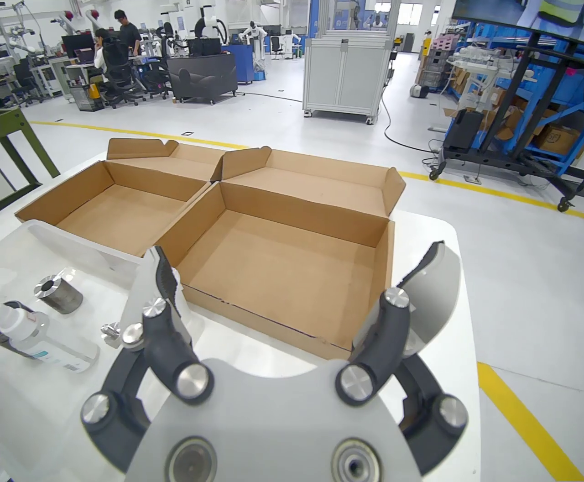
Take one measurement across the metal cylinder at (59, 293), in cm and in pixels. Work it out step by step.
True size ≈ 3.9 cm
Endpoints: (48, 305), (69, 284)
Apparent size = √((69 − 48)² + (305 − 284)²) = 30 px
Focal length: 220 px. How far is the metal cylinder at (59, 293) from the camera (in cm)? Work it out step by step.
Distance = focal length × true size ÷ apparent size = 220 × 3.9 ÷ 30 = 28.6 cm
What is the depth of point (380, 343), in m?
0.069
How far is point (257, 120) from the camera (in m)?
2.684
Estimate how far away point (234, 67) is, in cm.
326.9
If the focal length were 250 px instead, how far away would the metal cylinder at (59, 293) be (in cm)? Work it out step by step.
Distance = focal length × true size ÷ apparent size = 250 × 3.9 ÷ 30 = 32.5 cm
